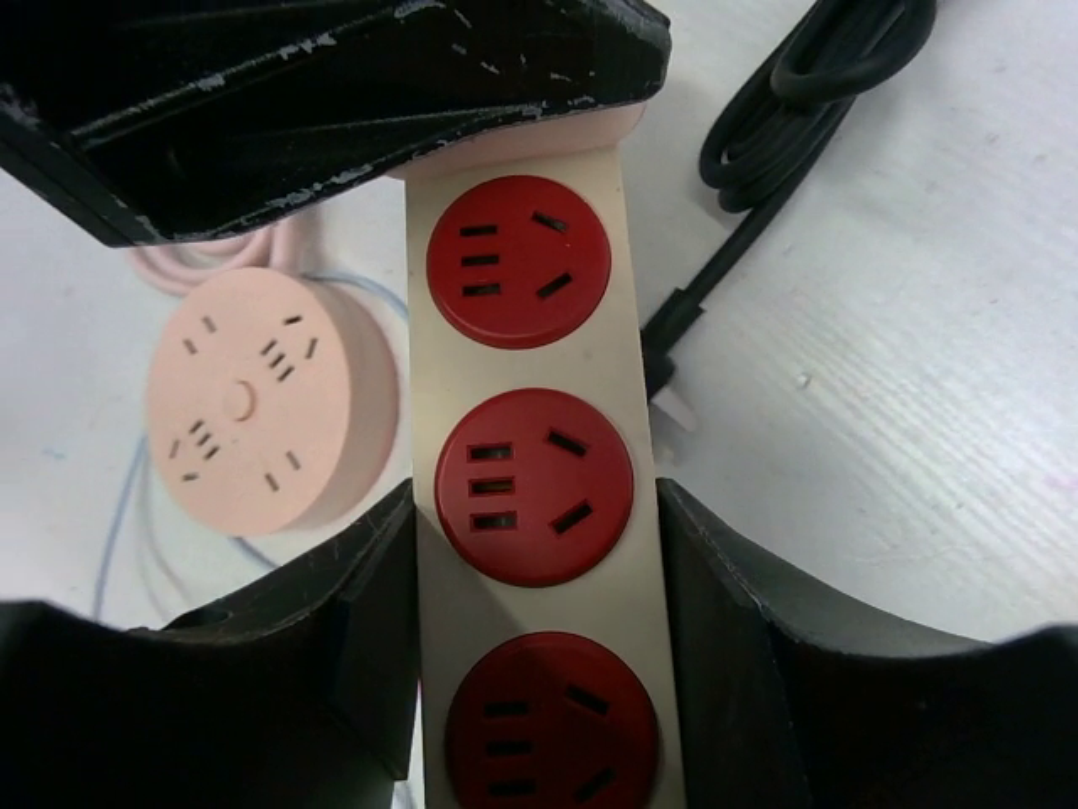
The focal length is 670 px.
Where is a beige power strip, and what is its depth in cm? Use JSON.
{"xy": [612, 605], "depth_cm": 11.7}
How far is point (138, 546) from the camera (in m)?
0.30
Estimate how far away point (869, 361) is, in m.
0.20
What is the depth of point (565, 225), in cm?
13.0
